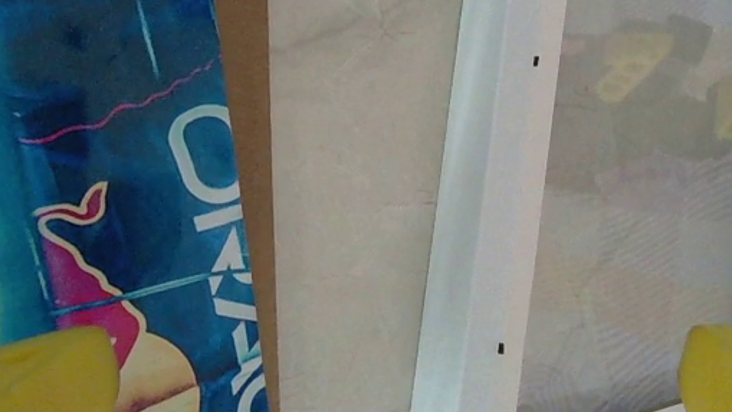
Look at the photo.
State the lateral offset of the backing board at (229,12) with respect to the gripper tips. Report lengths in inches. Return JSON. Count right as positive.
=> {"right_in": -2.0}
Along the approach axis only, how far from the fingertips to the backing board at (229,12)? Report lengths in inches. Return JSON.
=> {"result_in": 4.0}
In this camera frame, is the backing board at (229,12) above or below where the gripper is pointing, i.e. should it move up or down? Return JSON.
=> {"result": "up"}
